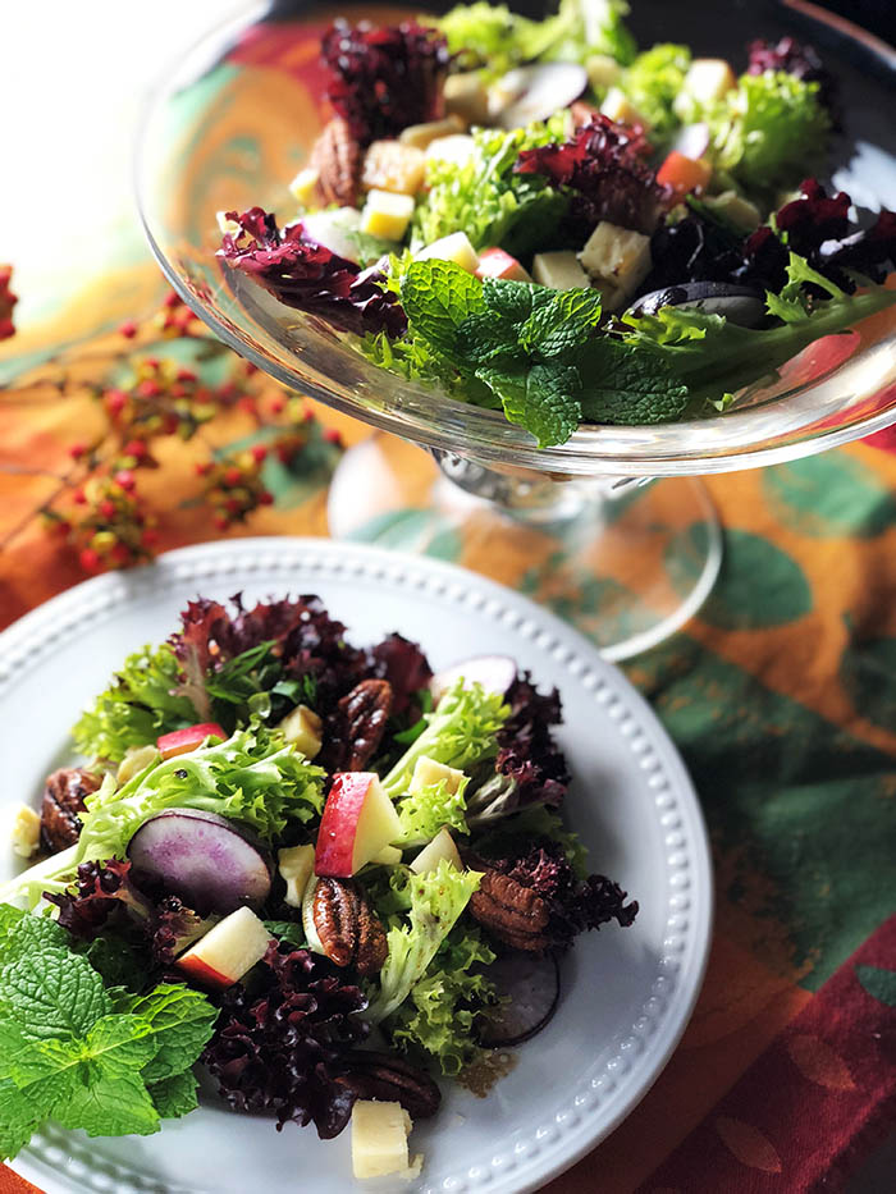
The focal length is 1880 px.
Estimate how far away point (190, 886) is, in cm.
50.6
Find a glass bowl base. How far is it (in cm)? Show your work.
Pixel: (543, 538)
Endpoints: (332, 484), (712, 580)
Apparent span = sqrt((712 - 332)**2 + (580 - 484)**2) = 392 px
Physical span ~ 14.9 cm
Distance = focal length * physical span / apparent span = 1880 * 14.9 / 392 = 71.5 cm
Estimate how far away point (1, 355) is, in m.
0.74
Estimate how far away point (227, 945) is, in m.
0.49
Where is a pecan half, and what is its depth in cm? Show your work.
Pixel: (392, 1083)
Endpoints: (348, 1064), (439, 1102)
Apparent span = sqrt((439 - 348)**2 + (1102 - 1064)**2) = 99 px
Physical span ~ 2.6 cm
Distance = focal length * physical span / apparent span = 1880 * 2.6 / 99 = 49.4 cm
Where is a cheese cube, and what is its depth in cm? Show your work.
Pixel: (379, 1139)
Endpoints: (378, 1102), (382, 1176)
Apparent span = sqrt((382 - 378)**2 + (1176 - 1102)**2) = 74 px
Physical span ~ 1.9 cm
Distance = focal length * physical span / apparent span = 1880 * 1.9 / 74 = 48.3 cm
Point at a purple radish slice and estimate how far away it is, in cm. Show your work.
Pixel: (200, 860)
Endpoints: (131, 838), (270, 883)
Apparent span = sqrt((270 - 131)**2 + (883 - 838)**2) = 146 px
Physical span ~ 3.9 cm
Distance = focal length * physical span / apparent span = 1880 * 3.9 / 146 = 50.2 cm
